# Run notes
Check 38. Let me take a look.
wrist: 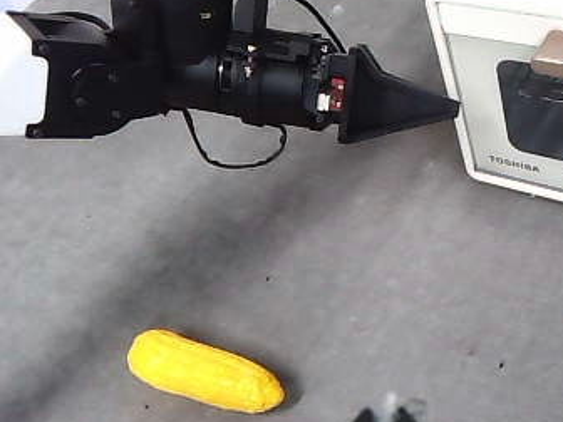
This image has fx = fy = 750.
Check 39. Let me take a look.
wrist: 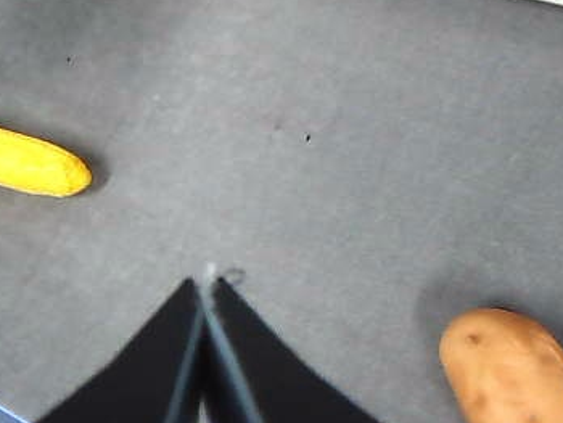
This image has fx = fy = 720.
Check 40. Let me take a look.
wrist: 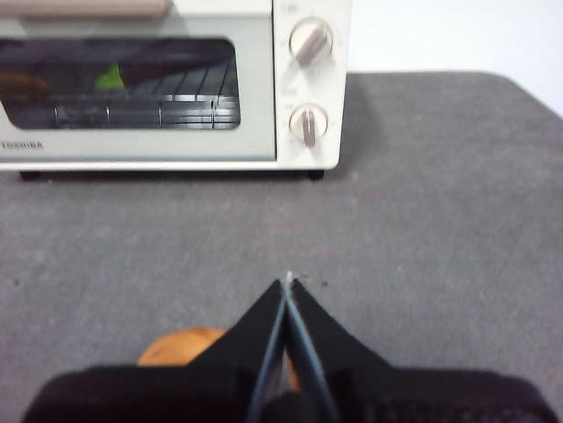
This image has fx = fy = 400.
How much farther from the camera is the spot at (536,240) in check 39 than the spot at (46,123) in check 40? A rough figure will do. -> 8 cm
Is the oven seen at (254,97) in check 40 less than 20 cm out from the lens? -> no
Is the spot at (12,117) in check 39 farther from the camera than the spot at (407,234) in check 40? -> yes
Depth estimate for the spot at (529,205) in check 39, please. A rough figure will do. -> 48 cm
